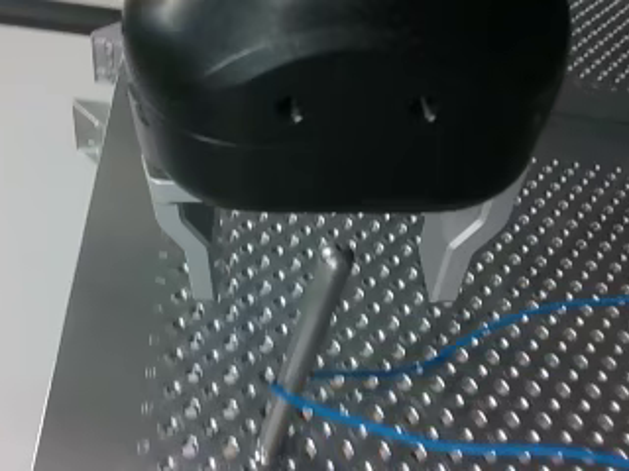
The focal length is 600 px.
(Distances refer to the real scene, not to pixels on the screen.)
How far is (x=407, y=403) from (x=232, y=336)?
0.106 m

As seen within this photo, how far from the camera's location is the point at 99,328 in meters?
0.325

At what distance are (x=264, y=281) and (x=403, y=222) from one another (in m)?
0.119

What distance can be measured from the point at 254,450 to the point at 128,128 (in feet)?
0.834

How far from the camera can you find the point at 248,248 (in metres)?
0.388

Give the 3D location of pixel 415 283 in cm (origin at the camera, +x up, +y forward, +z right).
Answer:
(-3.2, 39.6, 6.6)

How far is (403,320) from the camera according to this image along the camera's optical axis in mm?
374

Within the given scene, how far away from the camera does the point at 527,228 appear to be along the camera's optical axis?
1.491 ft

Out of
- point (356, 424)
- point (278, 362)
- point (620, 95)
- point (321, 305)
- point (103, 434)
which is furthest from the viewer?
point (620, 95)

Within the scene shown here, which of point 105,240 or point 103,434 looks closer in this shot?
point 103,434

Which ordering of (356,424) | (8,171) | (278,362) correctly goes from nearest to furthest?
(356,424) < (278,362) < (8,171)

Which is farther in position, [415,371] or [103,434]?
[415,371]

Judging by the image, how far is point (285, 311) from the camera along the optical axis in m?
0.360

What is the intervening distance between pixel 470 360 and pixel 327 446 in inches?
4.30

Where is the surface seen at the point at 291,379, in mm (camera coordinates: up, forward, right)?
(-58, 237, -9)

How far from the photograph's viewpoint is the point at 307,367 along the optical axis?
0.759 feet

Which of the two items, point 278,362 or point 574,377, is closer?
point 278,362

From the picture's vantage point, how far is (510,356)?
374 millimetres

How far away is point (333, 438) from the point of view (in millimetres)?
314

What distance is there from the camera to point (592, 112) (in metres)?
0.581

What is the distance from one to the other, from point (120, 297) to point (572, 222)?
1.113 ft

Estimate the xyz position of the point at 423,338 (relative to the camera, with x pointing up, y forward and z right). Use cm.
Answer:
(-6.3, 36.8, 6.7)

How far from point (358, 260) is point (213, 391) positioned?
135mm
